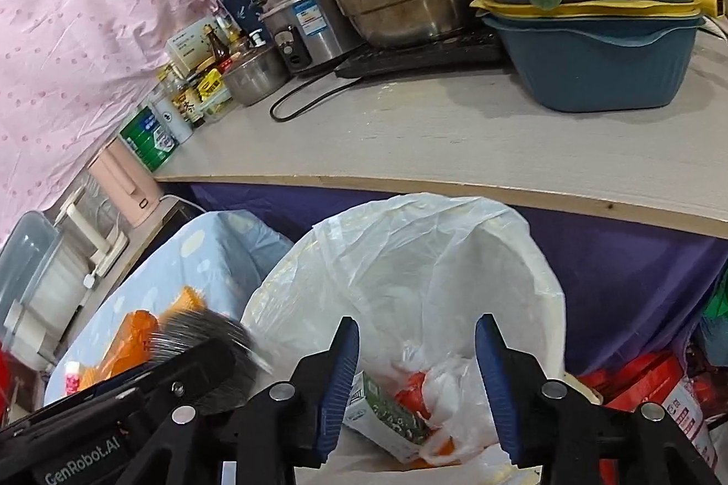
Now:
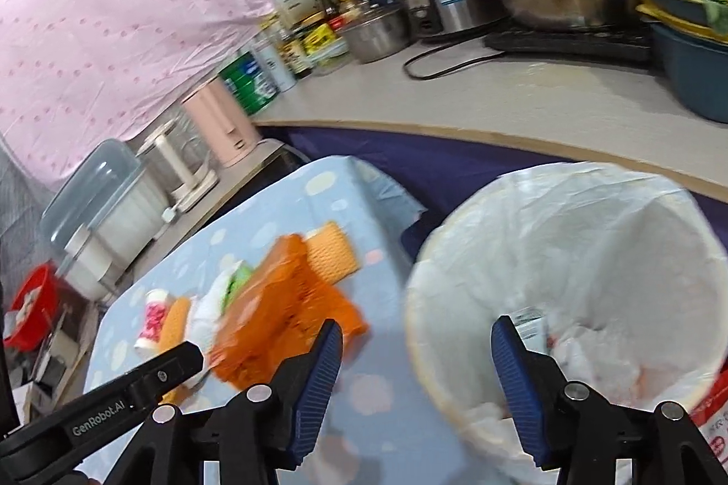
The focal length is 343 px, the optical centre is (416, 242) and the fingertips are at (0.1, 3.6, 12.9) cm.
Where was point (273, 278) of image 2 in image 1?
[122, 354]
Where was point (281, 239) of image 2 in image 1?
[127, 317]
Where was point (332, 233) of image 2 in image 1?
[188, 299]
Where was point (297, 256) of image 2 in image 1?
[140, 331]
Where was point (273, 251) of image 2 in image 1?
[122, 329]
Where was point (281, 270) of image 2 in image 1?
[127, 347]
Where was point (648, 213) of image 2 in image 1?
[478, 242]
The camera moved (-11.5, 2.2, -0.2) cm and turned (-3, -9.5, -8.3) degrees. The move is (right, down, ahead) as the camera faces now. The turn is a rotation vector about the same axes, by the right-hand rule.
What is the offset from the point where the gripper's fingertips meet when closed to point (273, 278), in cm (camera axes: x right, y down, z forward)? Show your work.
In image 1: (122, 354)
Lens distortion: too large to triangulate
Depth by eye: about 24.0 cm
Right of the camera: about -10.7 cm
Down from the camera: about 2.7 cm
From the fingertips = (right, down, depth) - fingertips = (-10.7, 2.7, 24.0) - (0.1, 3.6, 12.9) = (-10.8, -0.9, 11.1) cm
Between the fingers? no
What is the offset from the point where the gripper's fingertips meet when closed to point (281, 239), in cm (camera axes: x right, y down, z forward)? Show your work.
In image 1: (127, 317)
Lens distortion: too large to triangulate
Depth by eye: about 26.5 cm
Right of the camera: about -11.1 cm
Down from the camera: about -0.2 cm
From the fingertips = (right, down, depth) - fingertips = (-11.1, -0.2, 26.5) - (0.1, 3.6, 12.9) = (-11.2, -3.8, 13.6) cm
Between the fingers? no
